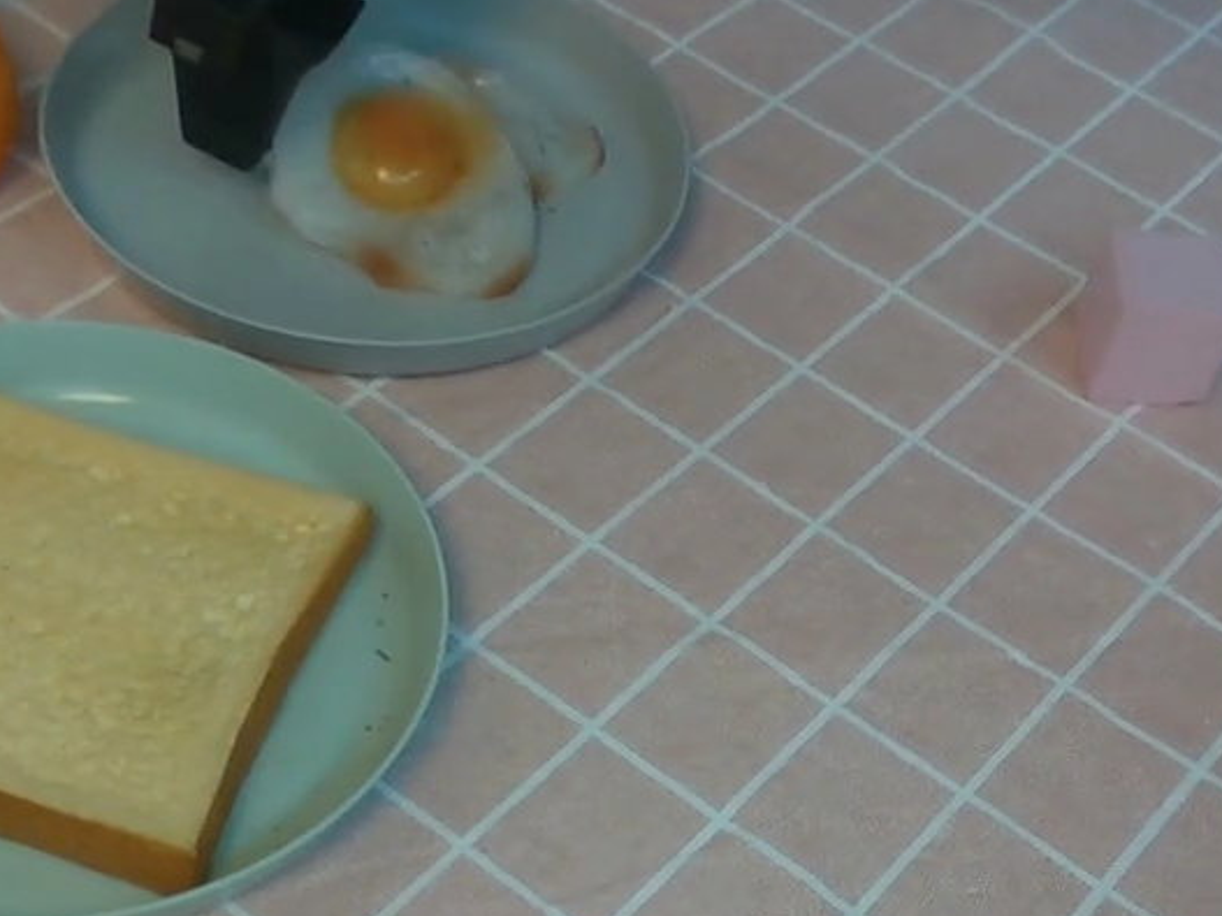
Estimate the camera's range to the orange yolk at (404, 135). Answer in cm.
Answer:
approximately 58 centimetres
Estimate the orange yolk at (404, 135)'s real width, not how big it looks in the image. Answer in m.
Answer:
approximately 0.04 metres
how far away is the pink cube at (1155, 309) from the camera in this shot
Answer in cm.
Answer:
approximately 58 centimetres
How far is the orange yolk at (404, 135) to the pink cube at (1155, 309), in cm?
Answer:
approximately 21 centimetres
